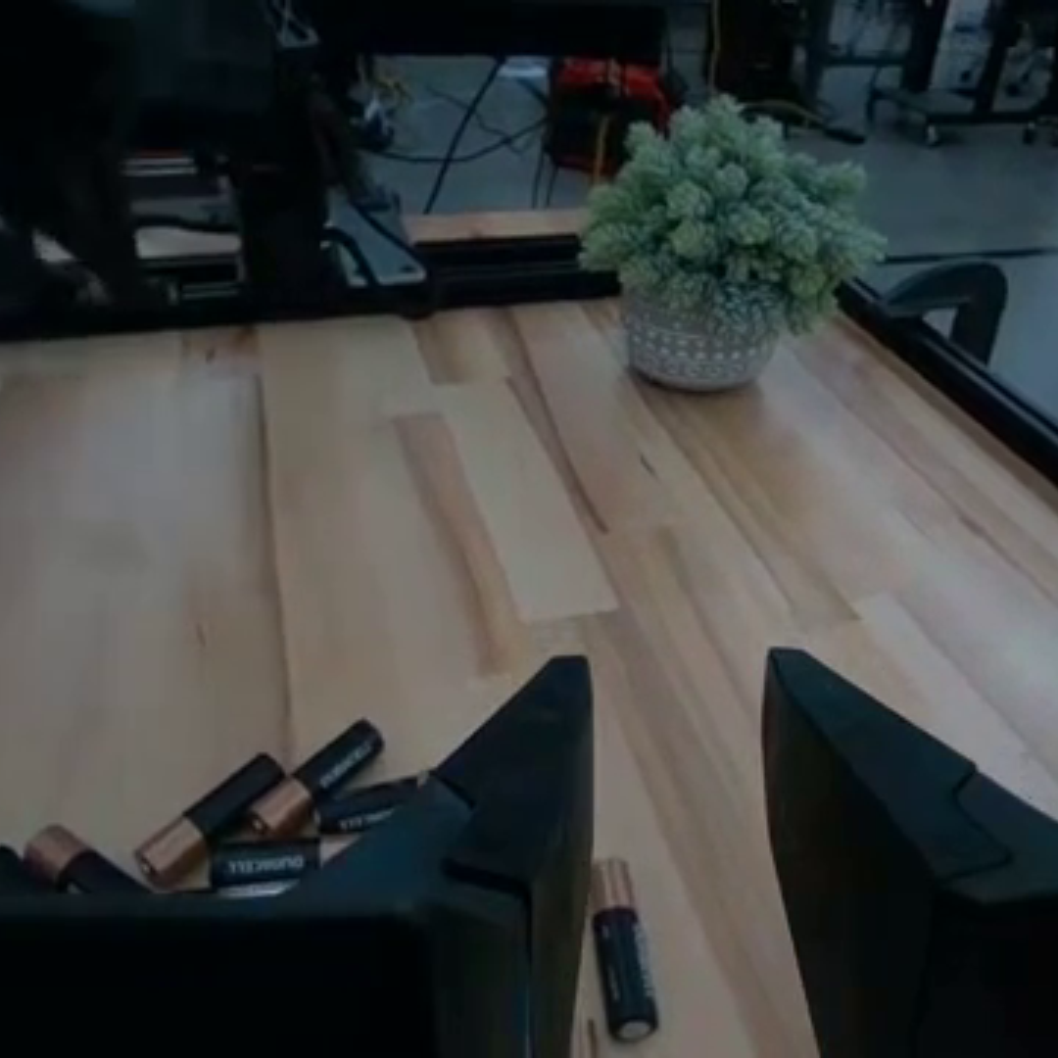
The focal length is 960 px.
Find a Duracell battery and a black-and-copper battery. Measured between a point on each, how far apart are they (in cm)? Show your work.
Duracell battery: pixel (210, 821), depth: about 29.2 cm
Black-and-copper battery: pixel (280, 812), depth: about 29.8 cm
Gap in the image plane: about 2.0 cm
Depth gap = 29.8 - 29.2 = 0.6 cm
Straight-line distance = sqrt(gap in the image plane^2 + depth gap^2) = sqrt(2.0^2 + 0.6^2) = 2.1 cm
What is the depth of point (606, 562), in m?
0.420
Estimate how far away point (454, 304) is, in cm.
62.5
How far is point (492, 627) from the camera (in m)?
0.382
